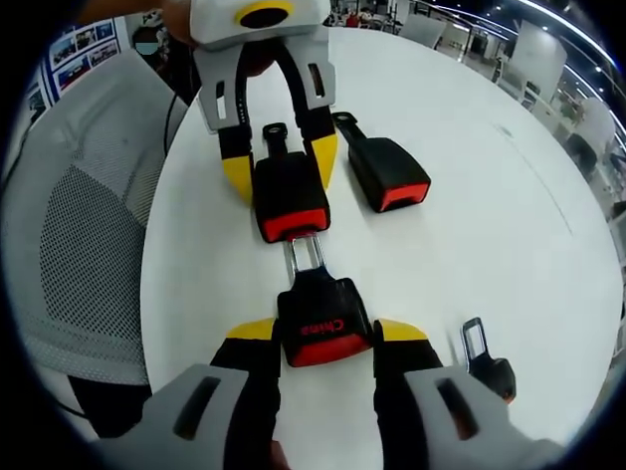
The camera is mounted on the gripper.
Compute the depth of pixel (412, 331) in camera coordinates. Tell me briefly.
Roughly 0.087 m.
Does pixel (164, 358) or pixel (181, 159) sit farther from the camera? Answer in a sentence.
Pixel (181, 159) lies farther out.
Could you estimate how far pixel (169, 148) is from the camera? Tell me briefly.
Estimated at 0.241 m.
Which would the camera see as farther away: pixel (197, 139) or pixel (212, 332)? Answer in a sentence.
Pixel (197, 139) is deeper.
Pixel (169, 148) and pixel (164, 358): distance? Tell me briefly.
Straight line: 0.277 m.
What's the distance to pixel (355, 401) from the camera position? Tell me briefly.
About 0.102 m.
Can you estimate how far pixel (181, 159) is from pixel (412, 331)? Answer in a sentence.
It's about 0.289 m.
